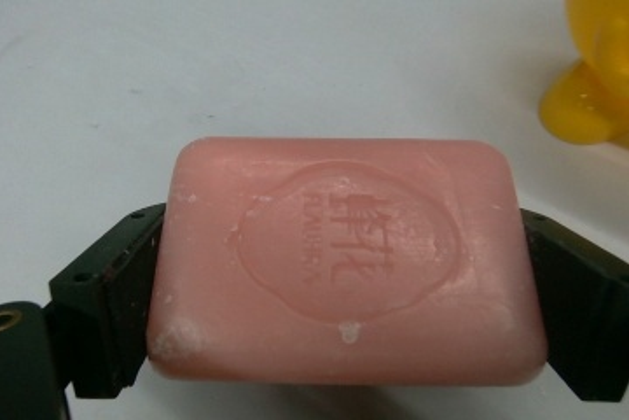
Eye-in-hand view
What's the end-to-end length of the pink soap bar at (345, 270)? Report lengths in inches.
About 2.9 in, I think.
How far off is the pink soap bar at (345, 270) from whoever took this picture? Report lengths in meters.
About 0.072 m from the camera.
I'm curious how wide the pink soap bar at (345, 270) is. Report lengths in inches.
About 1.9 in.
